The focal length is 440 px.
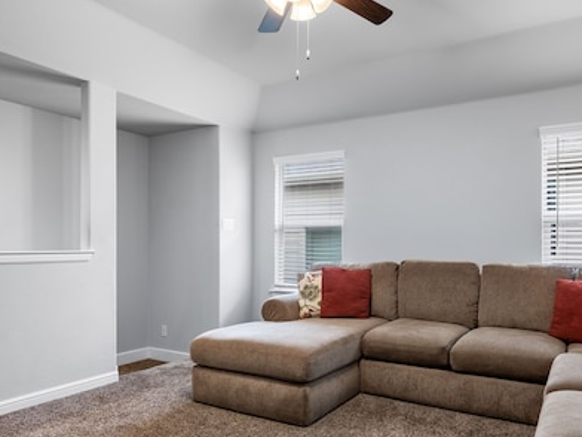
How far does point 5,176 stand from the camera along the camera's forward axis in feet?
13.1

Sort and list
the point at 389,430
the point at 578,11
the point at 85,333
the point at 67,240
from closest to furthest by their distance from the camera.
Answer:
the point at 389,430
the point at 578,11
the point at 85,333
the point at 67,240

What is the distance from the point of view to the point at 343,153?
4.50 metres

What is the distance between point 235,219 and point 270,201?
0.44m

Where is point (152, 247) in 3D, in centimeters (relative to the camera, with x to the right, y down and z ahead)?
(-147, 33, 498)

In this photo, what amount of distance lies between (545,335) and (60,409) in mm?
3279

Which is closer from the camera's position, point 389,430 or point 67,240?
point 389,430

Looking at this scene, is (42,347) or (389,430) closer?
(389,430)

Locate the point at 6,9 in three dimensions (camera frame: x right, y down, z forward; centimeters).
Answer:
(-161, -119, 290)

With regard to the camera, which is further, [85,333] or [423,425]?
[85,333]

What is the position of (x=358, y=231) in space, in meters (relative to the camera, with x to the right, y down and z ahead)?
(0.69, 0.13, 4.36)

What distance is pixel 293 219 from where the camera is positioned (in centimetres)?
483

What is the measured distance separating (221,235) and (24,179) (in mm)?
1692

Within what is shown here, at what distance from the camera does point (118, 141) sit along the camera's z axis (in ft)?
15.8

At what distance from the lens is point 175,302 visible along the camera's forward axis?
4.73 metres

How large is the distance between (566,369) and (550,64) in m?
2.39

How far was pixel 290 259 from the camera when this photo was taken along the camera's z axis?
4824 millimetres

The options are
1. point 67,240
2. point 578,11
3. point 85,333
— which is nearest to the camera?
point 578,11

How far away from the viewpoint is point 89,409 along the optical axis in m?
3.01

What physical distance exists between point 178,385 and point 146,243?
6.40 ft

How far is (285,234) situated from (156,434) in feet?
8.74

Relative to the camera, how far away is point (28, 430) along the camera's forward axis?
269 centimetres

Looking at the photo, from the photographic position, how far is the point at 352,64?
12.9 ft
